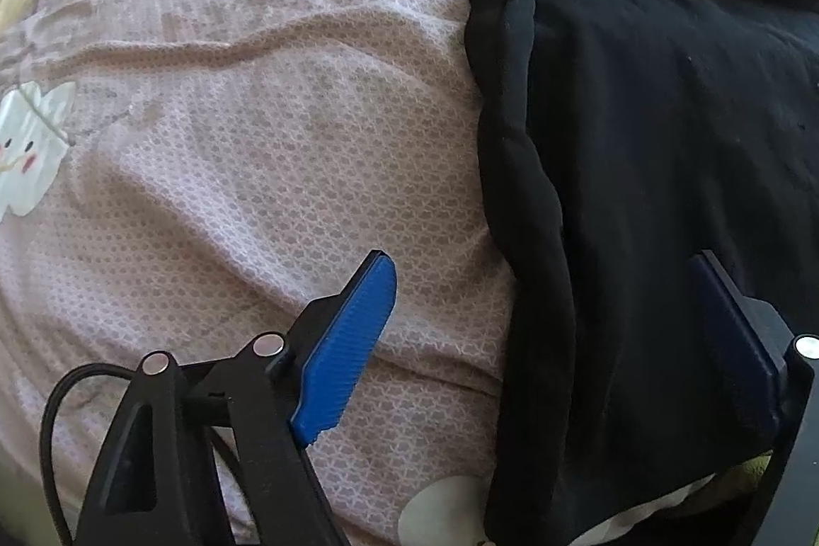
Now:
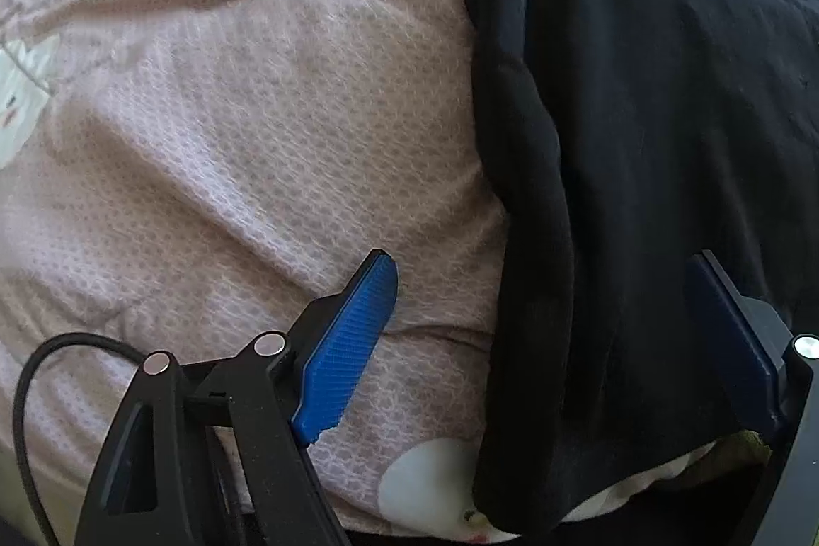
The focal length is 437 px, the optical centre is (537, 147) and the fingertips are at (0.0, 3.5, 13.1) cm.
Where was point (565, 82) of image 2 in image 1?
[567, 146]
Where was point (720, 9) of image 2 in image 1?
[718, 58]
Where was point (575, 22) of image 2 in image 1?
[576, 84]
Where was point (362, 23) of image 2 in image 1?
[372, 86]
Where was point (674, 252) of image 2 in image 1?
[672, 302]
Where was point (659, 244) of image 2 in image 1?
[657, 297]
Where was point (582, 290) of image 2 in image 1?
[584, 342]
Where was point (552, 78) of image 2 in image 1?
[554, 144]
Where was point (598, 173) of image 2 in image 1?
[599, 235]
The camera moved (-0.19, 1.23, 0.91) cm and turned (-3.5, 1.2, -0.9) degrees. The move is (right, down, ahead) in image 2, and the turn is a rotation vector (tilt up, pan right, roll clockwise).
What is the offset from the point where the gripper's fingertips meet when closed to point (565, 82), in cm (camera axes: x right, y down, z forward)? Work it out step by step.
Match in image 1: (567, 146)
Lens distortion: small
Corrected for the turn = (567, 146) rotated by (3.5, -1.2, 0.9) degrees = (558, 120)
Parallax in y = 120 − 82 = 38 px
Pixels from centre = 120 − 147 = -27 px
Depth = (focal length × move down − pixels from centre × move ahead) / parallax = (437 × 1.23 − (-27) × 0.91) / 38 = (537.51 − (-24.57)) / 38 = 562.08 / 38 = 14.8 cm
Right of the camera = (x − centre x) × depth / focal length = (565 − 537) × 14.8 / 437 = 0.9 cm
Down from the camera = (y − centre y) × depth / focal length = (82 − 147) × 14.8 / 437 = -2.2 cm
From the fingertips = (right, down, depth) − fingertips = (0.9, -2.2, 14.8) − (0.0, 3.5, 13.1) = (0.9, -5.7, 1.7) cm
Between the fingers? no
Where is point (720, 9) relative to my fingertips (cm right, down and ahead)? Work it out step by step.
Match in image 1: (718, 58)
Lens distortion: too large to triangulate
Estimated depth ≈ 19.7 cm
Right of the camera ≈ 9.1 cm
Down from the camera ≈ -6.9 cm
From the fingertips = (right, down, depth) − fingertips = (9.1, -6.9, 19.7) − (0.0, 3.5, 13.1) = (9.1, -10.4, 6.6) cm
Between the fingers? no
